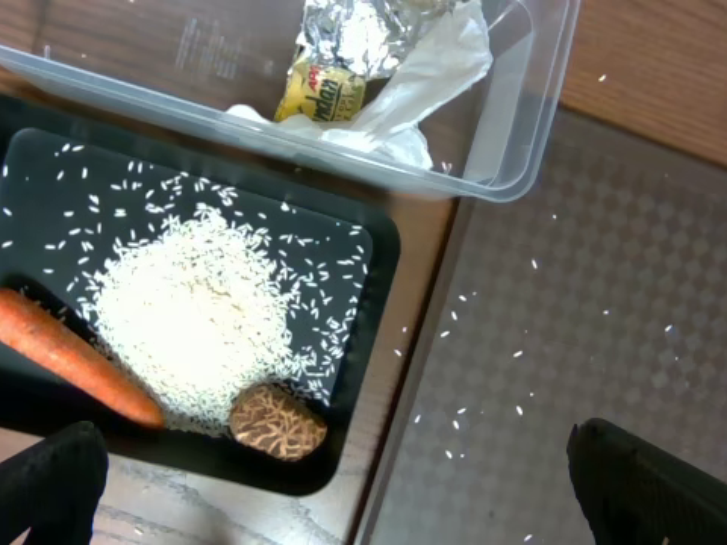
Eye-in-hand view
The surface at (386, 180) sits 0.319 m from the camera.
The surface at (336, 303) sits 0.342 m from the camera.
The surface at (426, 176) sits 0.253 m from the camera.
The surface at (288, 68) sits 0.334 m from the camera.
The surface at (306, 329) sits 0.339 m from the camera.
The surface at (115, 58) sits 0.316 m from the camera.
